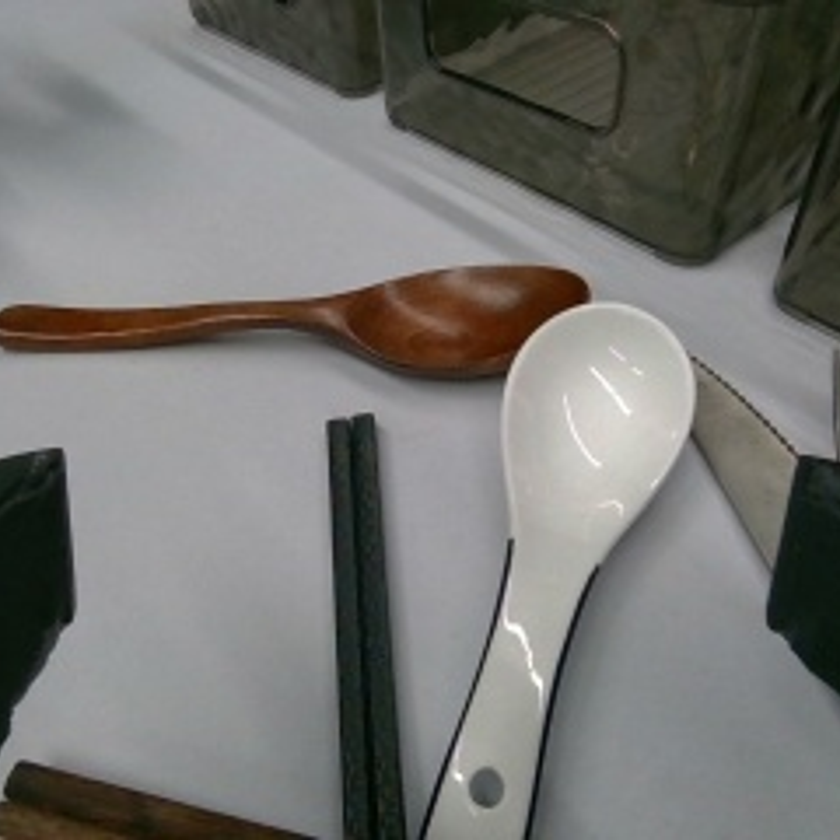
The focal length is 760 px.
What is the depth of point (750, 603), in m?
0.151
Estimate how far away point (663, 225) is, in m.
0.222
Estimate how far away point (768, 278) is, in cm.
21.5
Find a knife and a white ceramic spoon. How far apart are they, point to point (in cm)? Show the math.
Knife: at (736, 456), depth ≈ 17.5 cm
White ceramic spoon: at (579, 474), depth ≈ 16.5 cm
Gap in the image plane ≈ 4.0 cm
Depth gap = 17.5 - 16.5 = 1.0 cm
Distance = √(gap in the image plane² + depth gap²) = √(4.0² + 1.0²) = 4.1 cm
